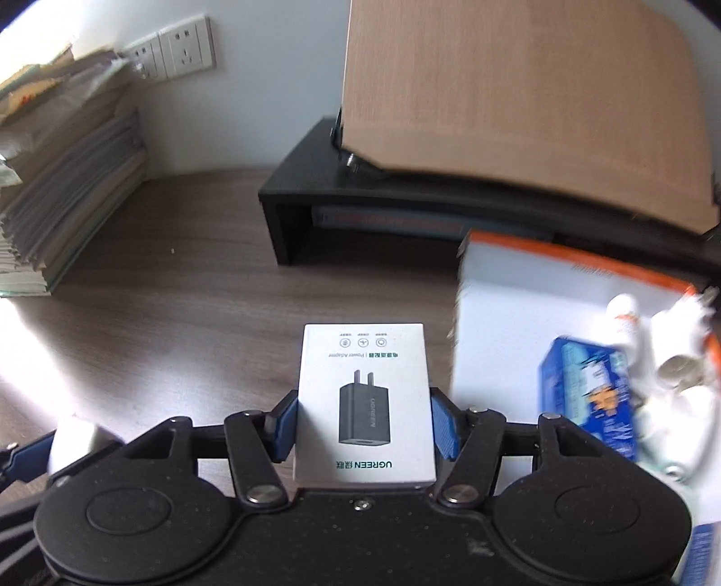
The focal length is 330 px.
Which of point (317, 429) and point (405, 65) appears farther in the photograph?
point (405, 65)

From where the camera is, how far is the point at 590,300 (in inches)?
9.48

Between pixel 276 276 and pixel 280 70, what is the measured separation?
280 mm

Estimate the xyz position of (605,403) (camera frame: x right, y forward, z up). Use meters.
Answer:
(0.142, 0.154, -0.051)

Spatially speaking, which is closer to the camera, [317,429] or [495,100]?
[317,429]

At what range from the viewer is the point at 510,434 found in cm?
8.7

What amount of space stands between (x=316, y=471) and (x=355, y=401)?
31 mm

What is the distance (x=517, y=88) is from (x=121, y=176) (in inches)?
20.94

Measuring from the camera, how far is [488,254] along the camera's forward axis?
0.240 meters

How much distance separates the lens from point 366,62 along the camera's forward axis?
0.218 m

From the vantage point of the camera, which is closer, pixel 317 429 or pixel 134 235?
pixel 317 429

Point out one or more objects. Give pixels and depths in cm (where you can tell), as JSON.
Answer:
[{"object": "white adapter box", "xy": [362, 400], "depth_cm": 12.5}, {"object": "black monitor riser", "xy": [293, 211]}, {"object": "brown board", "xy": [517, 90], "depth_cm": 20.5}, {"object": "blue box", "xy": [590, 397], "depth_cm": 15.8}, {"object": "small white bottle", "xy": [623, 315], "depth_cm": 19.7}]

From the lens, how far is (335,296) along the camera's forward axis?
264 mm

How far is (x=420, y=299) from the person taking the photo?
0.850ft

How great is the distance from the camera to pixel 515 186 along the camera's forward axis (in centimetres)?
22.4

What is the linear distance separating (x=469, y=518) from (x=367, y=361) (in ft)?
0.292

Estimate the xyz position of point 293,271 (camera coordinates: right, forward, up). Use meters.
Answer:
(-0.060, 0.286, 0.039)

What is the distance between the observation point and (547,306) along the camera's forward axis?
0.798 ft
